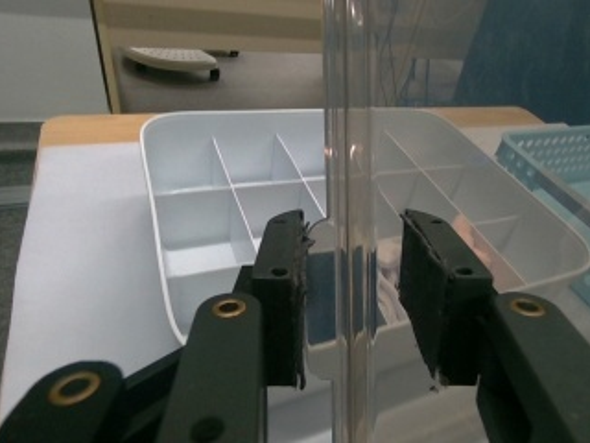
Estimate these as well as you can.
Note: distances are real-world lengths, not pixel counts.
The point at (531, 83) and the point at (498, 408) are 16.4 cm apart.
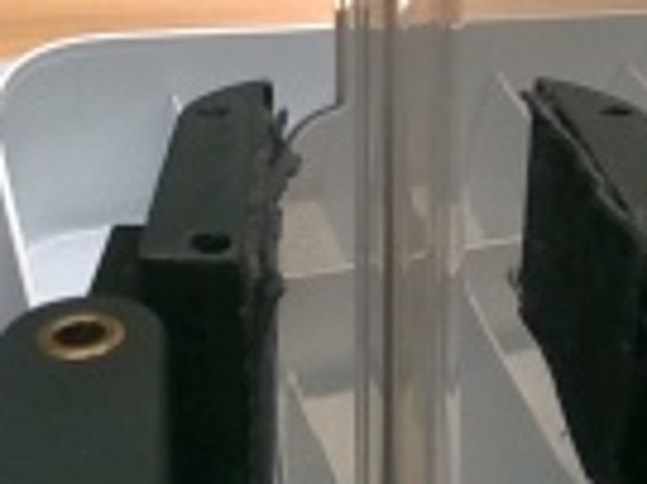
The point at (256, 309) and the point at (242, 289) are 0.6 cm apart.
